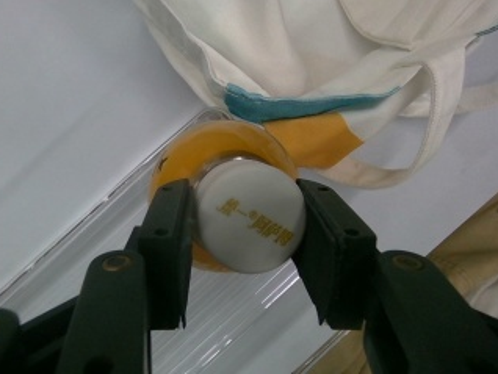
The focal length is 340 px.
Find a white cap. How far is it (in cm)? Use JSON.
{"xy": [249, 201], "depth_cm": 9.1}
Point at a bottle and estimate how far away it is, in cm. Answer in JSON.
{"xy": [205, 151], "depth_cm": 12.4}
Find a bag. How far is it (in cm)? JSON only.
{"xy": [317, 66], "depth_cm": 25.8}
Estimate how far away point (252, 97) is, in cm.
16.2
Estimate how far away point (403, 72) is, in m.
0.176
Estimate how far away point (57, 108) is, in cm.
24.5
